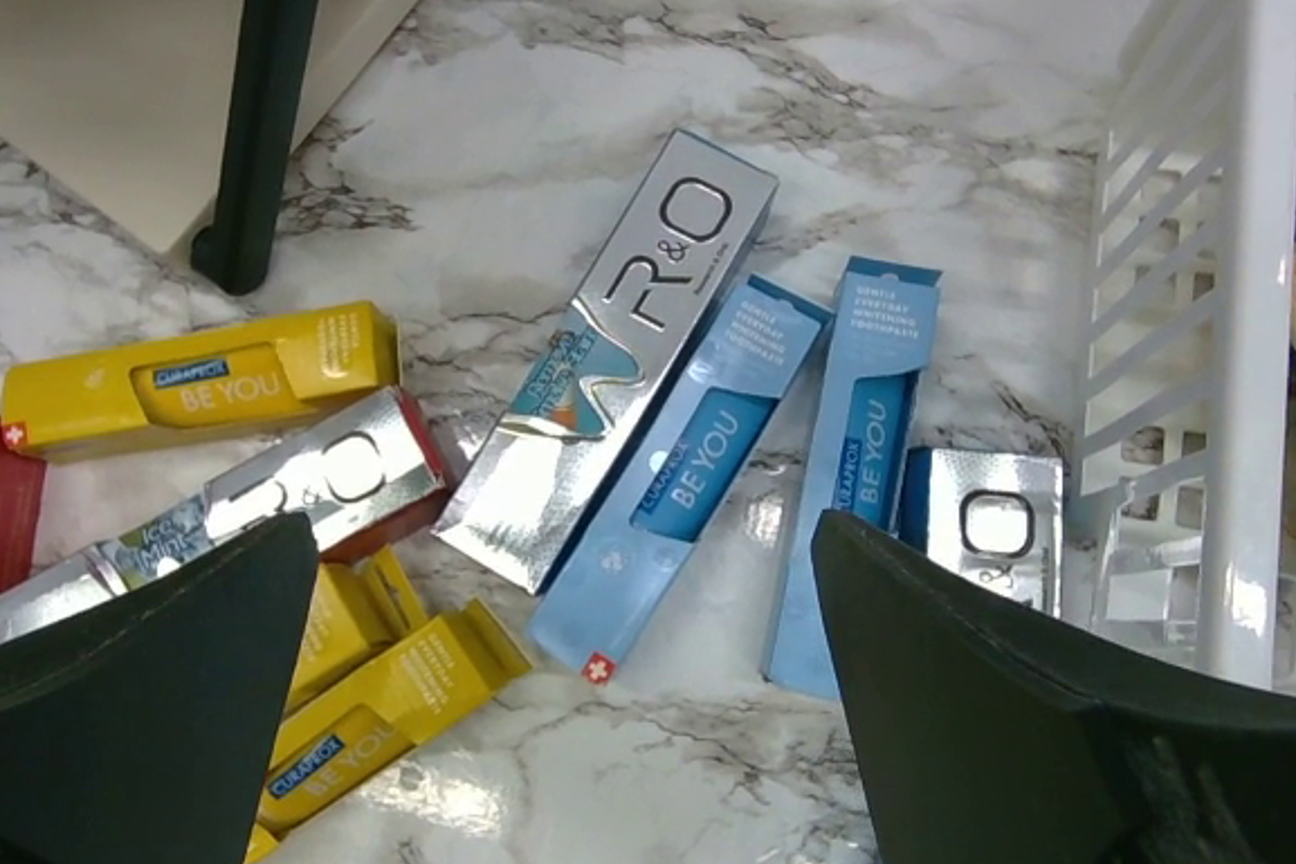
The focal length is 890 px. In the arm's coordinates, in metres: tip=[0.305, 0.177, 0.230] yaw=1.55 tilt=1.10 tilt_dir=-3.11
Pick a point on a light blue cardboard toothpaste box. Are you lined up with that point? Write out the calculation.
Light blue cardboard toothpaste box: at (616, 575)
Going straight down, the gripper lands at: (625, 581)
Error right in the picture ≈ -0.003 m
Error up in the picture ≈ 0.003 m
Picture right, in the arm's axes = (cos(yaw), sin(yaw)) = (cos(1.55), sin(1.55)) = (0.021, 1.000)
Picture up, in the arm's axes = (-sin(yaw), cos(yaw)) = (-1.000, 0.021)
Move = error right · picture right + error up · picture up = -0.003 · (0.021, 1.000) + 0.003 · (-1.000, 0.021) = (-0.003, -0.003) m
New position = tip + move = (0.305, 0.177) + (-0.003, -0.003) = (0.302, 0.174) m
Distance to move = √((-0.003)² + (-0.003)²) = 0.004 m
Lined up (within 0.02 m)? 0.004 < 0.02, so yes
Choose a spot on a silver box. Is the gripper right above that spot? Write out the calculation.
Silver box: at (690, 223)
Going straight down, the gripper lands at: (625, 581)
Error right in the picture ≈ 0.028 m
Error up in the picture ≈ 0.136 m
Picture right, in the arm's axes = (cos(yaw), sin(yaw)) = (cos(1.55), sin(1.55)) = (0.021, 1.000)
Picture up, in the arm's axes = (-sin(yaw), cos(yaw)) = (-1.000, 0.021)
Move = error right · picture right + error up · picture up = 0.028 · (0.021, 1.000) + 0.136 · (-1.000, 0.021) = (-0.135, 0.031) m
New position = tip + move = (0.305, 0.177) + (-0.135, 0.031) = (0.170, 0.208) m
Distance to move = √((-0.135)² + 0.031²) = 0.139 m
Lined up (within 0.02 m)? 0.139 ≥ 0.02, so no
